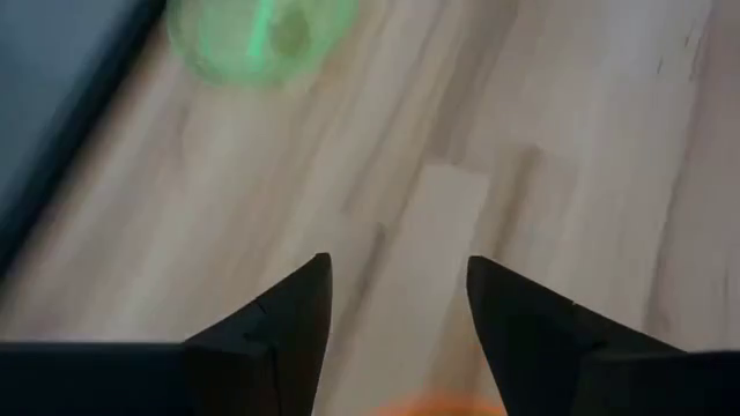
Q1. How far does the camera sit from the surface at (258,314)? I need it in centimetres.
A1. 6.9 cm

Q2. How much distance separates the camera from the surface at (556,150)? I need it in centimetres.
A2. 21.5 cm

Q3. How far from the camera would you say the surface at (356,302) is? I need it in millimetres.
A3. 209 mm

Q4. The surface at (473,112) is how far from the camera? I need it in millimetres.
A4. 232 mm

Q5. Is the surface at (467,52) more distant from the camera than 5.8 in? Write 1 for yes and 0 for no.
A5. 1

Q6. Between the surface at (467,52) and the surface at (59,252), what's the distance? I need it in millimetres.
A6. 307 mm

